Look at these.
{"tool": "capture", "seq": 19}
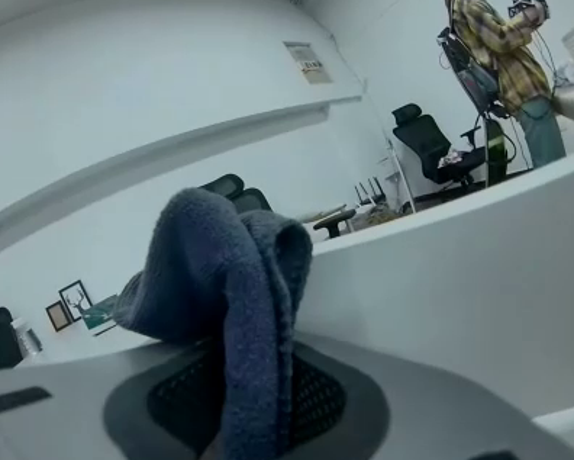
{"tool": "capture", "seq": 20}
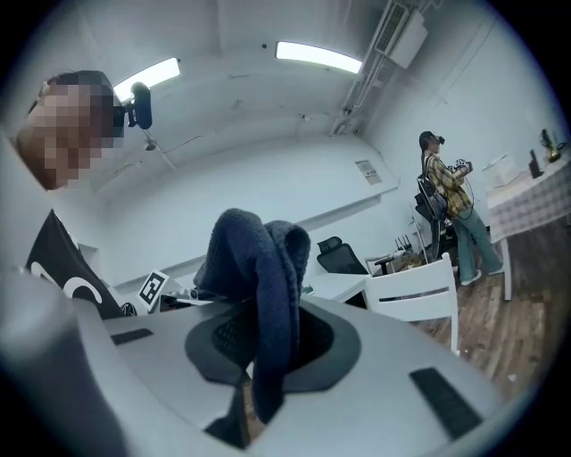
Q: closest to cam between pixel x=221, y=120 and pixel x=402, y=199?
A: pixel x=221, y=120
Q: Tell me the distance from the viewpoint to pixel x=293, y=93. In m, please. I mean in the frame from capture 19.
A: approx. 1.7 m
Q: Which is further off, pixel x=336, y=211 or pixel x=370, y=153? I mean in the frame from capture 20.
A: pixel x=370, y=153
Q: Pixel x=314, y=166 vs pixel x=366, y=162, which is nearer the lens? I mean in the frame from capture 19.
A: pixel x=314, y=166
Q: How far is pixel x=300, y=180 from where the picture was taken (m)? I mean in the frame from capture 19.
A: approx. 1.8 m
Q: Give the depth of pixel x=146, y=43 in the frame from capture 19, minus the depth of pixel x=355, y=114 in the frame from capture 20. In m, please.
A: -1.0 m
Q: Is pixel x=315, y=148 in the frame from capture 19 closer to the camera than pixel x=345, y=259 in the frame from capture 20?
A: no
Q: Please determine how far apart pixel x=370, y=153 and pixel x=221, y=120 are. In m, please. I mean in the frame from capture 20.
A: approx. 3.0 m
